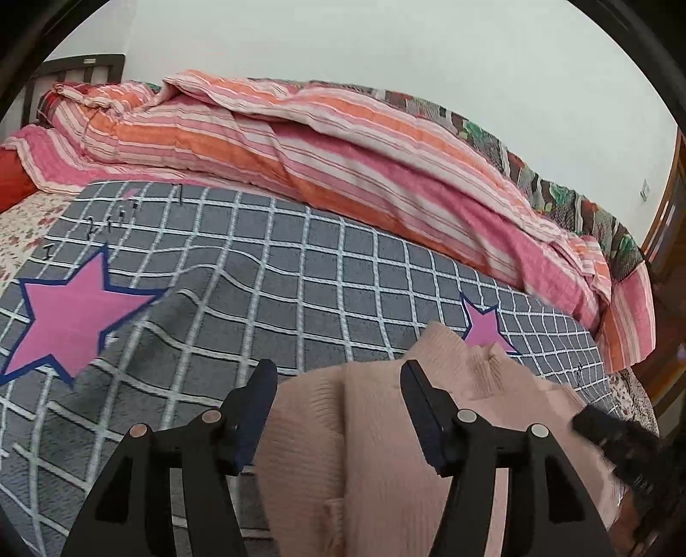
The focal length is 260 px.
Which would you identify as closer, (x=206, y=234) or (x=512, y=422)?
(x=512, y=422)

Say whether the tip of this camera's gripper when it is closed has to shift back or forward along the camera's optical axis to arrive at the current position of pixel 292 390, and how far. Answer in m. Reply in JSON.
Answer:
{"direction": "forward", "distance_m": 0.028}

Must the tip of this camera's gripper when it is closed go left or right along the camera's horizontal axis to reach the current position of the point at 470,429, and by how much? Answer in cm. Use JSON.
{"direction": "right", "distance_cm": 4.1}

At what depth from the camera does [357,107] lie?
323 mm

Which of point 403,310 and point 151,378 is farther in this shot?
point 403,310

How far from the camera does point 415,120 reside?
0.354 metres

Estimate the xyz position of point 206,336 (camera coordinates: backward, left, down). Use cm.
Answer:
(-17.4, 9.7, 2.8)

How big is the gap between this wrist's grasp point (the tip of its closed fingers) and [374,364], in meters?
0.073

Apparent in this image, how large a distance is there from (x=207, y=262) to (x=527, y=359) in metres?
0.415

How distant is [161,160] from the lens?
32.0 centimetres

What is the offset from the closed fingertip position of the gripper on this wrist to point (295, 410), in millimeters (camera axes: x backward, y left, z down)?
(-14, 26, 32)

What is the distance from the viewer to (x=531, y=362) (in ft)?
0.977

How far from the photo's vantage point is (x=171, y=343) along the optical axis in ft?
0.504

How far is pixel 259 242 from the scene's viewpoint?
0.277m

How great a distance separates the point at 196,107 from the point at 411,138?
344 millimetres

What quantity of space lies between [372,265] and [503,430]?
248mm

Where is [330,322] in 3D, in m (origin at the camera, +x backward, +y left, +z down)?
(-0.238, 0.008, 0.023)

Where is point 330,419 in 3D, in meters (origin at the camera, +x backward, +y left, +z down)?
(-0.144, 0.005, 0.072)

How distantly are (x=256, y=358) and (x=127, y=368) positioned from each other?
9.3 cm

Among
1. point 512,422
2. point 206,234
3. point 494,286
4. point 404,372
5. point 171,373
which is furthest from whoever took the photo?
point 494,286

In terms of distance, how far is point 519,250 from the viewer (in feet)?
1.213

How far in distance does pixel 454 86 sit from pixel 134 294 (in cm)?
69.0

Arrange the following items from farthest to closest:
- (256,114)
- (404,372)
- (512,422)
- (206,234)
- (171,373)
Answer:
(256,114) > (206,234) > (512,422) > (171,373) > (404,372)

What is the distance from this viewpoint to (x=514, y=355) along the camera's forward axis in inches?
11.71

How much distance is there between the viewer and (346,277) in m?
0.287

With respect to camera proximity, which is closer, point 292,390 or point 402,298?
point 292,390

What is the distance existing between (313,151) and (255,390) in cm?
33.5
